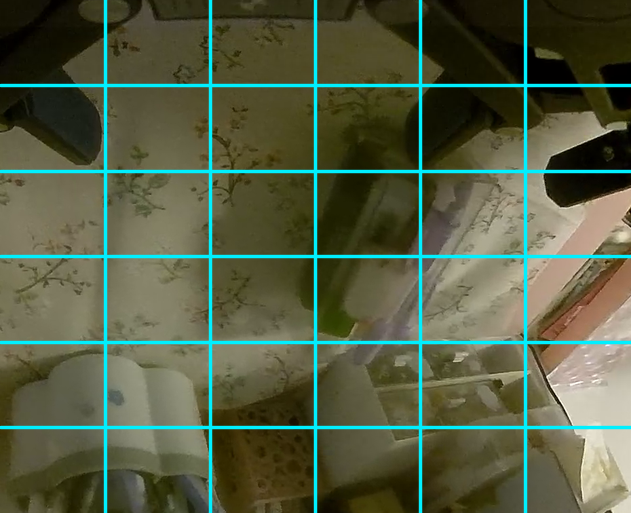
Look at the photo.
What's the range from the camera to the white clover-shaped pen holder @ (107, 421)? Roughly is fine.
11 inches
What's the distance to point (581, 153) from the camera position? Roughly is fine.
5 inches
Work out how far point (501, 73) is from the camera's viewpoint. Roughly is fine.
3 inches
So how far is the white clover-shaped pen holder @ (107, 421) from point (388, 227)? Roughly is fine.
8 inches
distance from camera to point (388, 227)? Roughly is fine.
10 inches
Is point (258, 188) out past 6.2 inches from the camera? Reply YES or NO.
YES
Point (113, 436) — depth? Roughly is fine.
11 inches
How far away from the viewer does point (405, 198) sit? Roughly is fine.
10 inches
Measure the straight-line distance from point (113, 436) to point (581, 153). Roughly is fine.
11 inches
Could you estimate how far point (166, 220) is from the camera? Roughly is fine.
10 inches
